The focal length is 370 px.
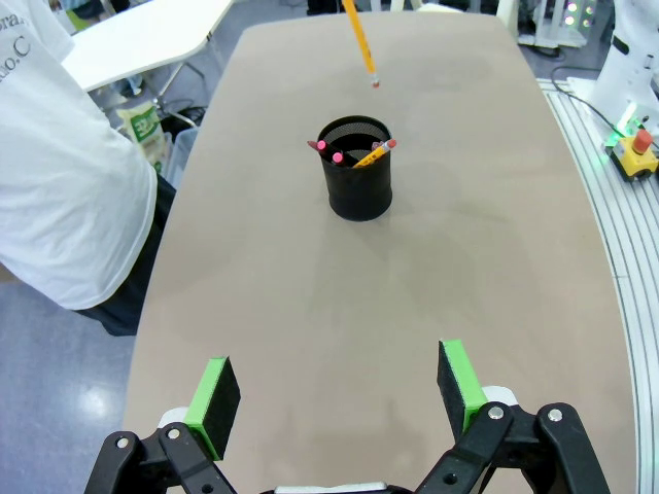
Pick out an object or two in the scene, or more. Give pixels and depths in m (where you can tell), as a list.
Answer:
- held pencil (359, 39)
- holder (356, 175): 0.392 m

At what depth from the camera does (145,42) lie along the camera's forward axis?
0.86m

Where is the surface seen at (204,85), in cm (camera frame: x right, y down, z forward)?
(-88.5, -116.2, 228.4)

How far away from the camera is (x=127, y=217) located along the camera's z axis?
593mm

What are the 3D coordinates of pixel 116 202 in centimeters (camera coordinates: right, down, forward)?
(-37.3, -9.1, 56.7)

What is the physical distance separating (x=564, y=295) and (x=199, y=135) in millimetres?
599

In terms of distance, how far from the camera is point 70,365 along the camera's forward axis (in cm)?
144.6

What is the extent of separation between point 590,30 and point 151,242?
11.237 ft

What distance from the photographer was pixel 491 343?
370 millimetres

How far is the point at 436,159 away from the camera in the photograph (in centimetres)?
49.6

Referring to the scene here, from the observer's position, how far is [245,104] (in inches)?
24.06

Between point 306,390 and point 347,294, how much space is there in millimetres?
116

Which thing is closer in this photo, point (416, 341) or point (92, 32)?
point (416, 341)

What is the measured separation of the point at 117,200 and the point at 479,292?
0.58m

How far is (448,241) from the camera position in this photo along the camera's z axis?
0.43 metres

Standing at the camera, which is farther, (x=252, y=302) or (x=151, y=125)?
(x=151, y=125)

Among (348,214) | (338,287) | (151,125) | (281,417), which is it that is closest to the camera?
(281,417)

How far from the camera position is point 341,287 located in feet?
1.40
